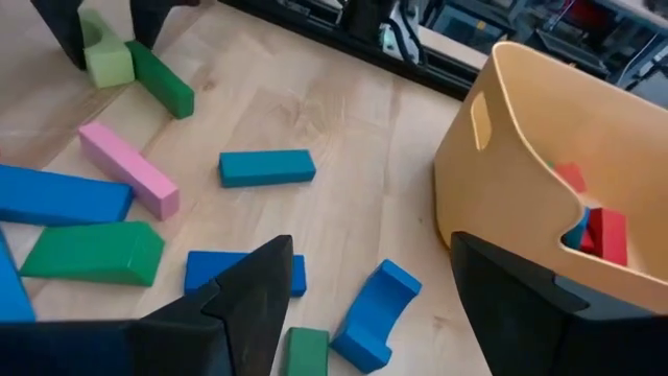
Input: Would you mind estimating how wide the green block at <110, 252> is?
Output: 3.0 centimeters.
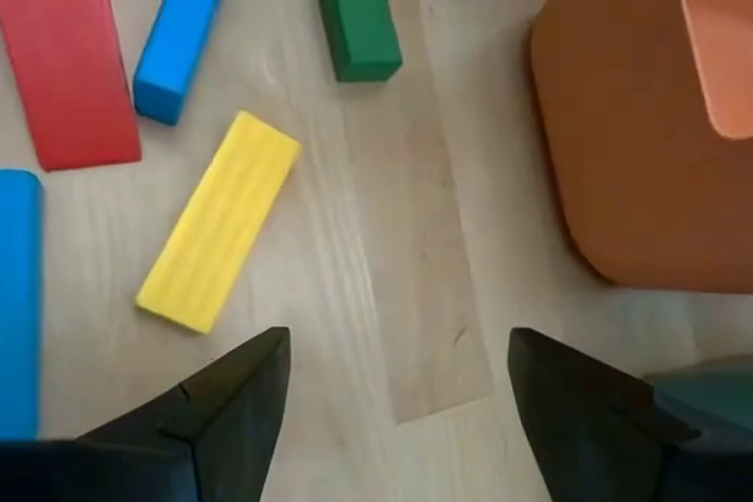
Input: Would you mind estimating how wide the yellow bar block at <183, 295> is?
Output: 2.3 centimeters.
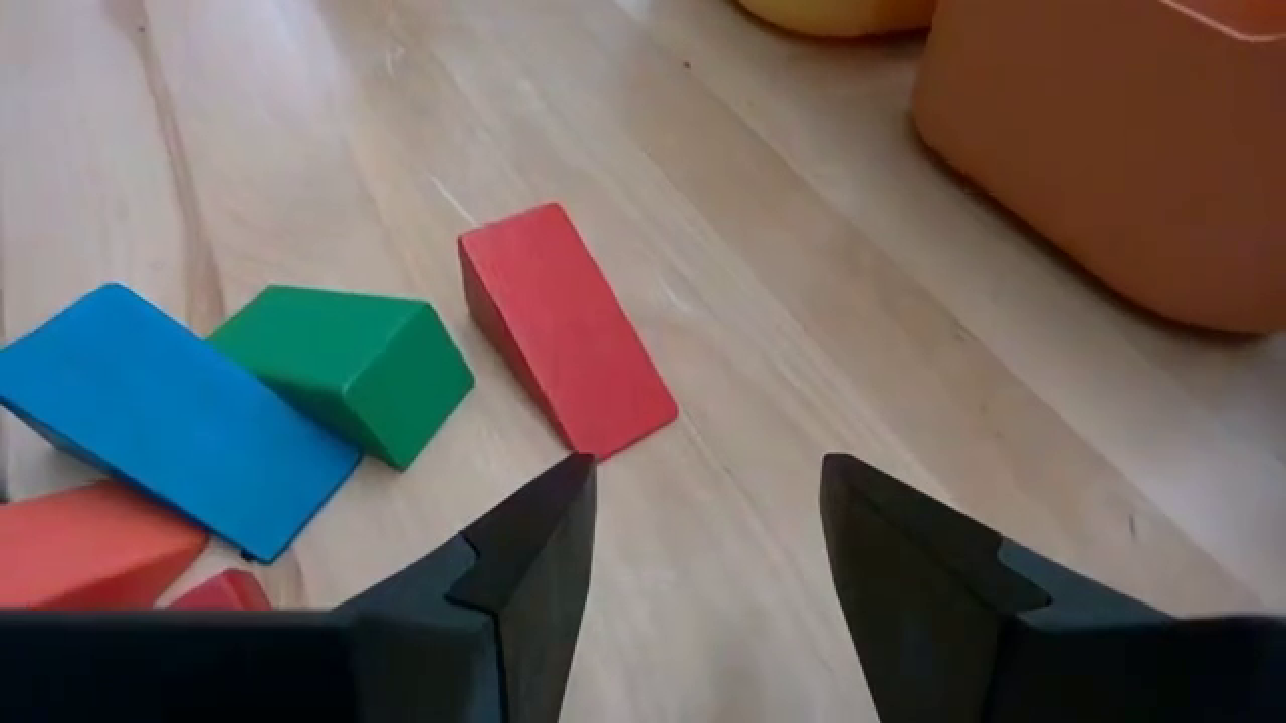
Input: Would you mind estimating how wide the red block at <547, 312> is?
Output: 3.1 centimeters.
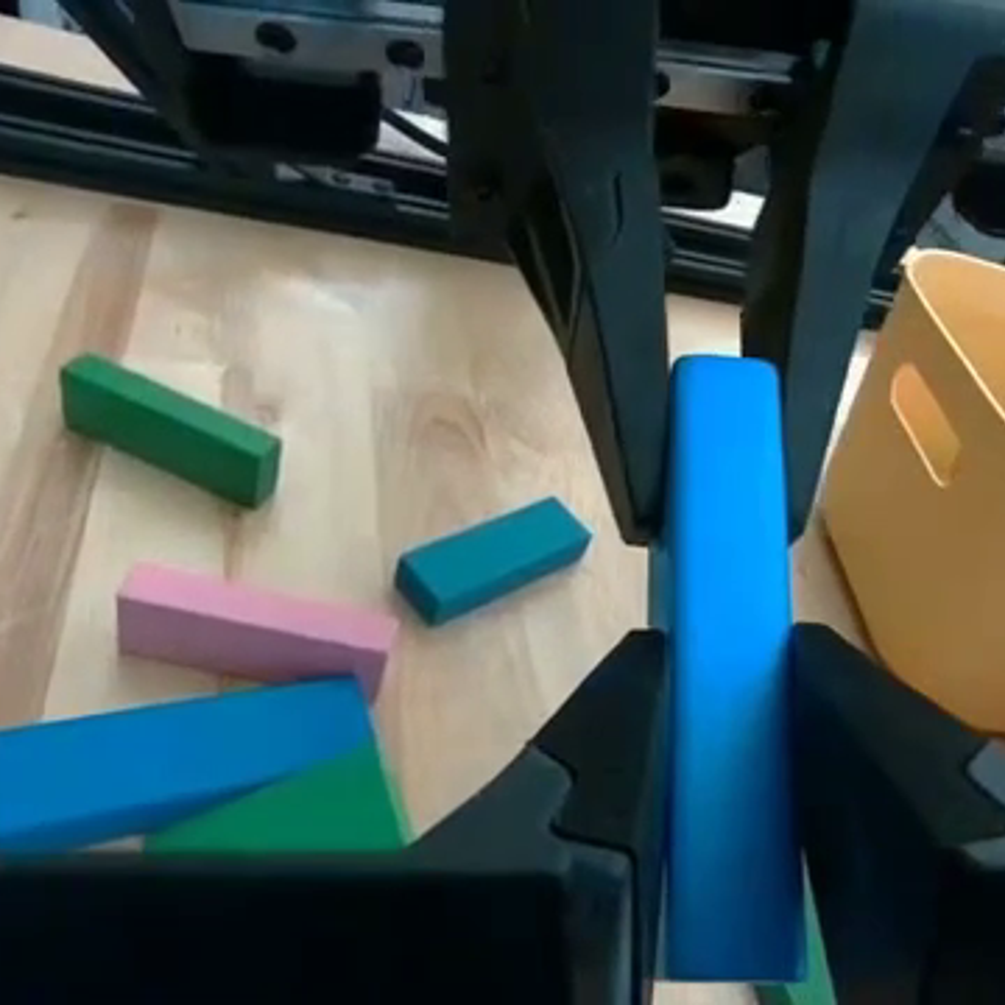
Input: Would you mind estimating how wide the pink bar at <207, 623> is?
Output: 2.6 centimeters.
